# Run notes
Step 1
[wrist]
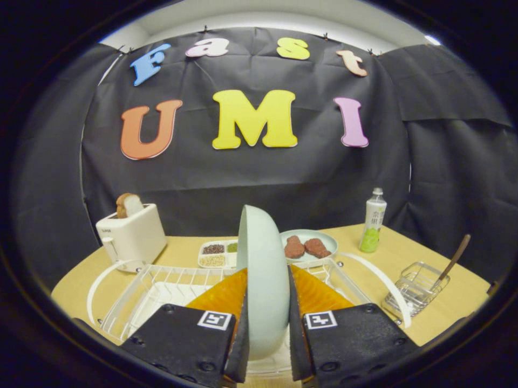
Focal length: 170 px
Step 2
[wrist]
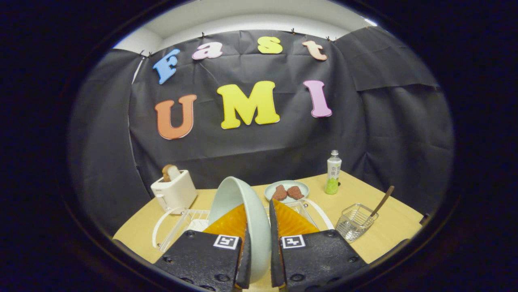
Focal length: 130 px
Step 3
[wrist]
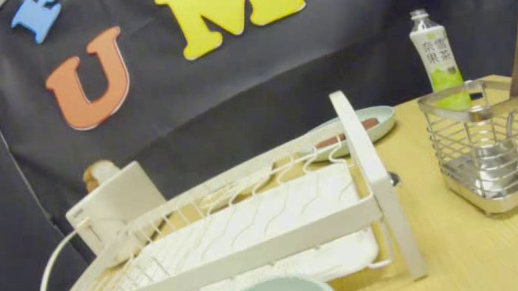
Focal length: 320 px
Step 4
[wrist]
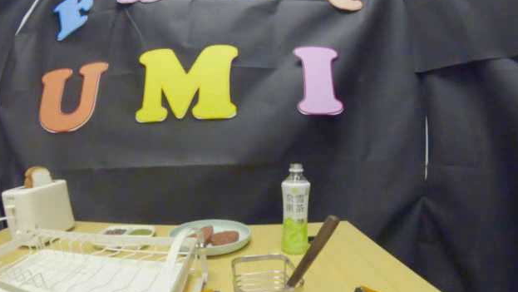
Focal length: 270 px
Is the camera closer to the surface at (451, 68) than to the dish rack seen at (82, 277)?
No
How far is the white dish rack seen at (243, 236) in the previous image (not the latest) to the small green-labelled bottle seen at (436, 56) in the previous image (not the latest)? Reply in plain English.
Approximately 42.6 cm.
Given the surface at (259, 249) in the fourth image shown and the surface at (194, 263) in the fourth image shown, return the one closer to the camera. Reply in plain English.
That would be the surface at (194, 263) in the fourth image shown.
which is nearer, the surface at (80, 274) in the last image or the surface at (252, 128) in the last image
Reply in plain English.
The surface at (80, 274) in the last image is in front.
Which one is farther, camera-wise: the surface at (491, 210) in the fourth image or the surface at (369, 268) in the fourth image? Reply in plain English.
The surface at (491, 210) in the fourth image, I'd say.
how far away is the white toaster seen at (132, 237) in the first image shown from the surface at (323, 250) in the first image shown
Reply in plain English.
Somewhere around 52.4 cm.
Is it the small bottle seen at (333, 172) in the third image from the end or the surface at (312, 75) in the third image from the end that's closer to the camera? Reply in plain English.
It's the small bottle seen at (333, 172) in the third image from the end.
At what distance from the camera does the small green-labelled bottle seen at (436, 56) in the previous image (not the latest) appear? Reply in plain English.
The small green-labelled bottle seen at (436, 56) in the previous image (not the latest) sits about 44.8 cm away.
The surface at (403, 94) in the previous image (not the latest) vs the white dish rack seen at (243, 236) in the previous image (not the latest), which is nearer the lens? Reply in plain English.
The closer one is the white dish rack seen at (243, 236) in the previous image (not the latest).
